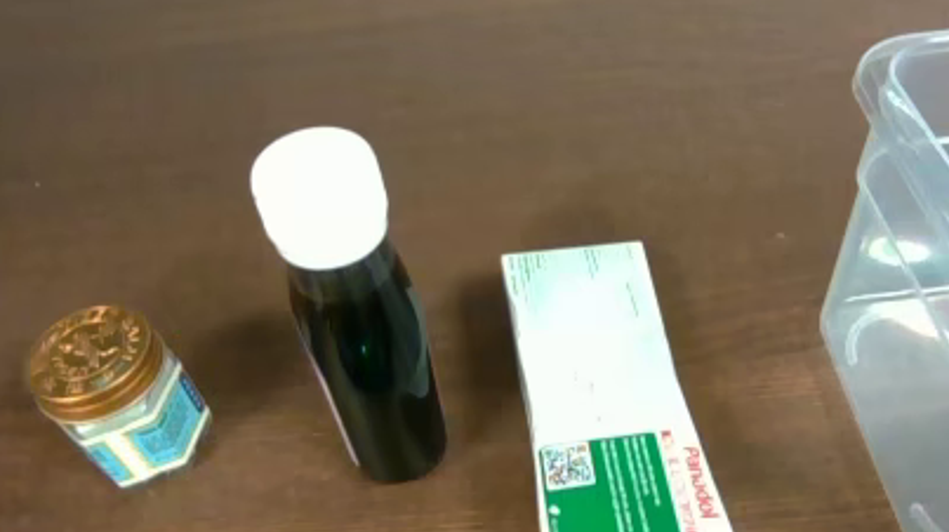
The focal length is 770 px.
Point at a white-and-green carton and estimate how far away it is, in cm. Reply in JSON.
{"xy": [636, 530], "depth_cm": 20.2}
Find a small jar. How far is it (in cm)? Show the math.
Location: (109, 380)
Edge pixels: (52, 326), (187, 460)
Size in pixels = sqrt((187 - 52)^2 + (460 - 326)^2) = 190 px
Actual size: about 5.9 cm
Distance = focal length * actual size / size in pixels = 770 * 5.9 / 190 = 23.9 cm
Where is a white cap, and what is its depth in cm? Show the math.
Location: (319, 177)
Edge pixels: (299, 130), (344, 264)
Size in pixels = sqrt((344 - 299)^2 + (264 - 130)^2) = 141 px
Actual size: about 3.4 cm
Distance = focal length * actual size / size in pixels = 770 * 3.4 / 141 = 18.6 cm
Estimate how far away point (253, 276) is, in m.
0.320
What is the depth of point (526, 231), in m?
0.321
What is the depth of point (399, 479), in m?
0.249
